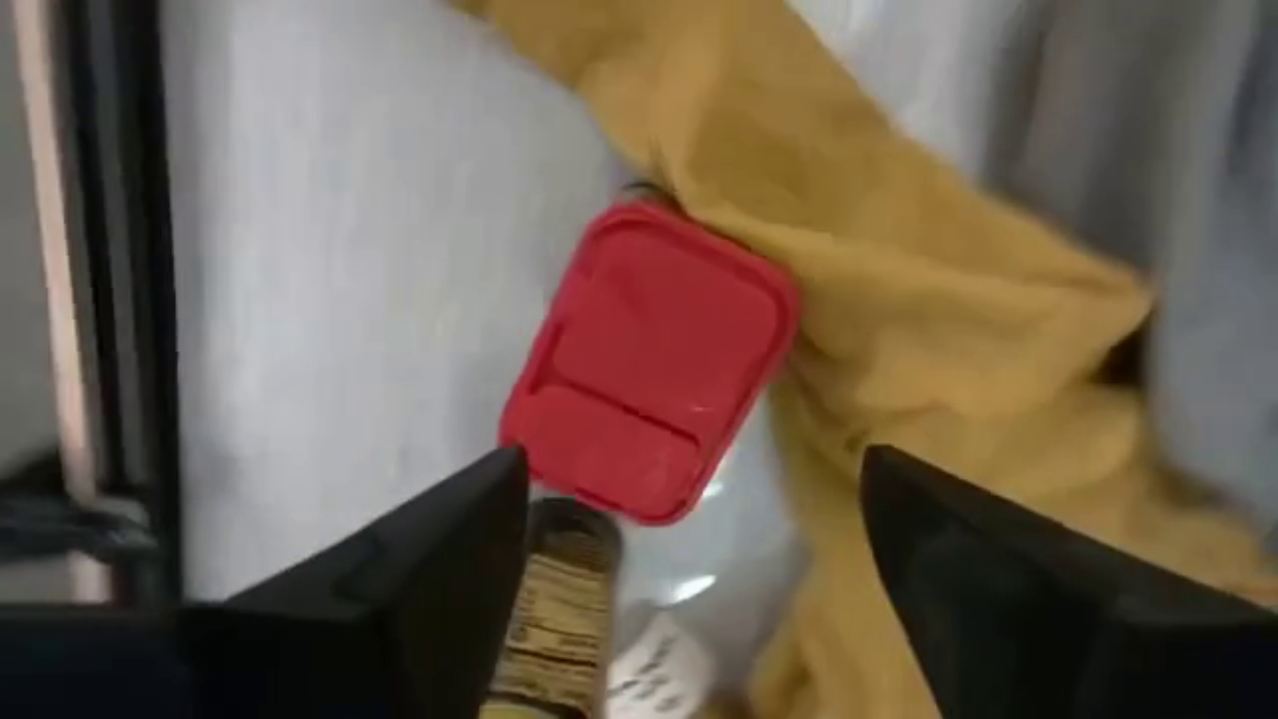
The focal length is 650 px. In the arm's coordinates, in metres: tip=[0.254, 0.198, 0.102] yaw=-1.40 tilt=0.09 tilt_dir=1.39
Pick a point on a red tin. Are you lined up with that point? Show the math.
Red tin: pixel (649, 360)
Where the gripper would land: (703, 428)
Offset right in the image ≈ -0.011 m
Offset up in the image ≈ 0.014 m
Image right, in the arm's axes = (cos(yaw), sin(yaw)) = (cos(-1.40), sin(-1.40)) = (0.170, -0.985)
Image up, in the arm's axes = (-sin(yaw), cos(yaw)) = (0.985, 0.170)
Move = offset right · image right + offset up · image up = -0.011 · (0.170, -0.985) + 0.014 · (0.985, 0.170) = (0.012, 0.013) m
New position = tip + move = (0.254, 0.198) + (0.012, 0.013) = (0.266, 0.211) m
Distance to move = √(0.012² + 0.013²) = 0.018 m
Lined up (within 0.02 m)? 0.018 < 0.02, so yes
